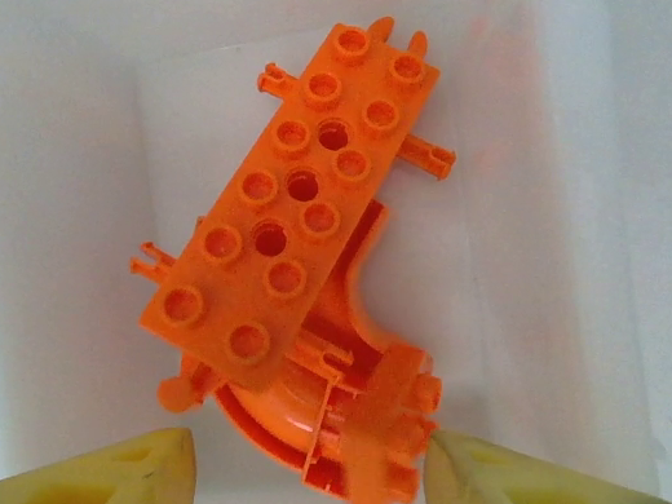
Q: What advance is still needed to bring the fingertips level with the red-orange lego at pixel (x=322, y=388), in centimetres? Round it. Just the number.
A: 4
